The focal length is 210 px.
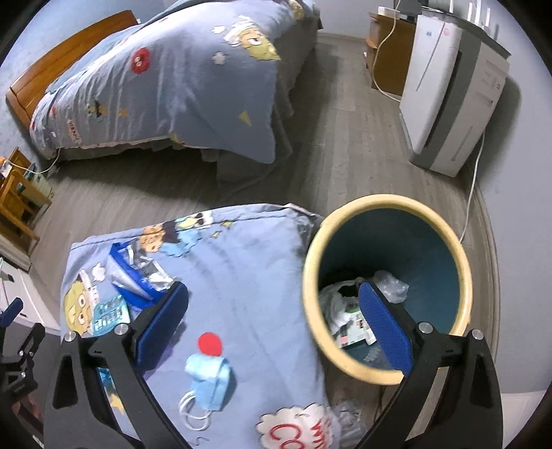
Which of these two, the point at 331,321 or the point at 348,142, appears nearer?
the point at 331,321

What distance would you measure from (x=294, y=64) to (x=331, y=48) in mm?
1321

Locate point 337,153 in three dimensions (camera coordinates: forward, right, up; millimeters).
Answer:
(702, 231, 260)

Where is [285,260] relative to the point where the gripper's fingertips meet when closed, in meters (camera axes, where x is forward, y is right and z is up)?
(0.150, 0.015, -0.009)

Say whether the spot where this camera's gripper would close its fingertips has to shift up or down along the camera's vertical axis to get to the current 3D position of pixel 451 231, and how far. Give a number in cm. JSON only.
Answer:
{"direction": "up", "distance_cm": 2.8}

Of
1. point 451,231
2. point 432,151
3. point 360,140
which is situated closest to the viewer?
point 451,231

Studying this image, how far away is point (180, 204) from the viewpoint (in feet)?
2.132

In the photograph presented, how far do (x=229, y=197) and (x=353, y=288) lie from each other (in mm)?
438

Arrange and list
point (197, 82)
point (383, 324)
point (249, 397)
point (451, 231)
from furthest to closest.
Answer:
point (197, 82) → point (451, 231) → point (249, 397) → point (383, 324)

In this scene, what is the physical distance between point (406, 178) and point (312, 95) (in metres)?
0.641

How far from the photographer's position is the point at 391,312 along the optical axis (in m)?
0.076

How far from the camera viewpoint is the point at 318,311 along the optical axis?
21.9 cm

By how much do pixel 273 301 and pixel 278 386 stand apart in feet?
0.366

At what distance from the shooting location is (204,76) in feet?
1.103

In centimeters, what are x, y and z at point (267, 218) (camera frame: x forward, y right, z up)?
(31.2, -0.8, 1.2)

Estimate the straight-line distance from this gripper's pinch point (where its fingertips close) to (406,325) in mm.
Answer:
82

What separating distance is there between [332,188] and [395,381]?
0.552 meters

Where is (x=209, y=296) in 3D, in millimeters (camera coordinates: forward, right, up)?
(268, -87, -95)

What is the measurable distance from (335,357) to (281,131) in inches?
21.20

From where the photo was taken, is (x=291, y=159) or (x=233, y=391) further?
(x=291, y=159)

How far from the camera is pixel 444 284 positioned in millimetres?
250

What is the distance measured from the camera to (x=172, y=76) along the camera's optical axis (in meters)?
0.350

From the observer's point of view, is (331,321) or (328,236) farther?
(331,321)

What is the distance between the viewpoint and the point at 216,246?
295mm

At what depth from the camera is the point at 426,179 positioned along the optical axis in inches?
24.35

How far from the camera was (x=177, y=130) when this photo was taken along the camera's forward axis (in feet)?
1.453

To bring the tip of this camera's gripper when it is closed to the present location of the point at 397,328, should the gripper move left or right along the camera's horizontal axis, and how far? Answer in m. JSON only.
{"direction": "right", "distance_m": 0.048}
